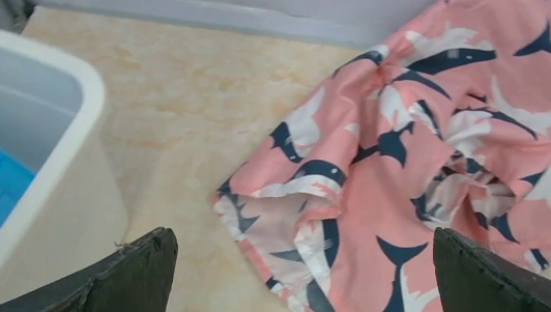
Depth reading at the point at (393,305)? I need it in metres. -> Its depth is about 0.368 m.
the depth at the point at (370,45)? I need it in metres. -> 0.589 m.
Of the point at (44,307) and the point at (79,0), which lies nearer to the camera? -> The point at (44,307) sits closer.
